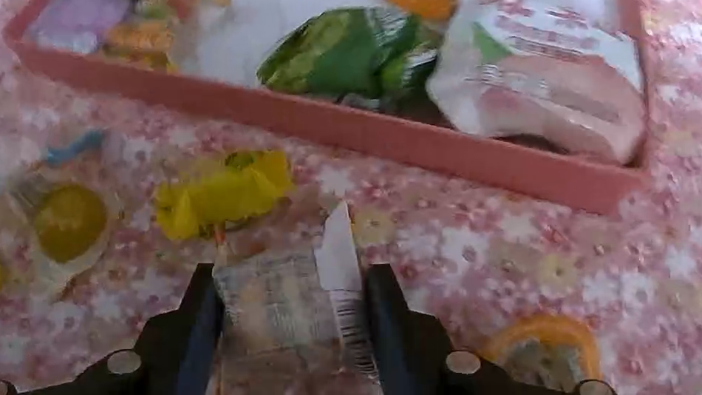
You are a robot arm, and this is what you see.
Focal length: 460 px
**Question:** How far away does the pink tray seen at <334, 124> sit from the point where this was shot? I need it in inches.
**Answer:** 5.6 in.

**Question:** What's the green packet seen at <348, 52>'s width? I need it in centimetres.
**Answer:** 5.1 cm.

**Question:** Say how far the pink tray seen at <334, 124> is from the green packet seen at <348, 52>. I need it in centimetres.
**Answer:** 2.3 cm.

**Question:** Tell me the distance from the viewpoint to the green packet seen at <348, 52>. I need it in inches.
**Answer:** 5.5 in.

